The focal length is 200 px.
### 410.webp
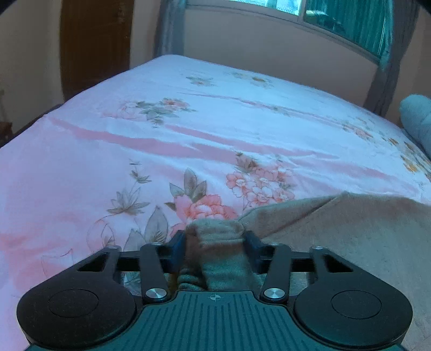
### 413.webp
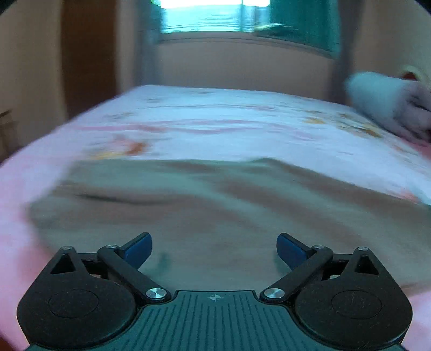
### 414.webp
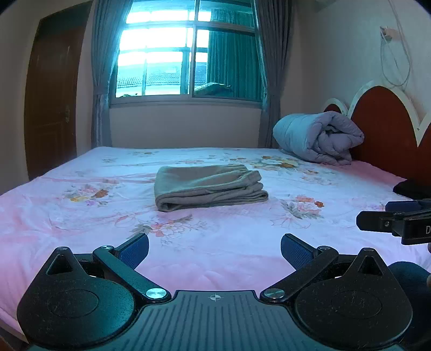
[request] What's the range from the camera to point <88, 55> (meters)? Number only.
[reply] 1.423
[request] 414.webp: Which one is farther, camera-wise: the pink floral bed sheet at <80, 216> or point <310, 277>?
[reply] pink floral bed sheet at <80, 216>
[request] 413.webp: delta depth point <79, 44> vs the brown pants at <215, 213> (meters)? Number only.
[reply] 1.069
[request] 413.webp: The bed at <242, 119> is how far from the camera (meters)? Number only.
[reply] 0.563
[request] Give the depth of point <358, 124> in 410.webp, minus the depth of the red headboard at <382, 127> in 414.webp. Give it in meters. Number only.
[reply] -0.429
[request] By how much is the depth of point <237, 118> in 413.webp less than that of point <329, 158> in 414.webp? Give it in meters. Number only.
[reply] 0.567
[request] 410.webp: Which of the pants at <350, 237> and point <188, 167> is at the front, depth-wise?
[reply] pants at <350, 237>
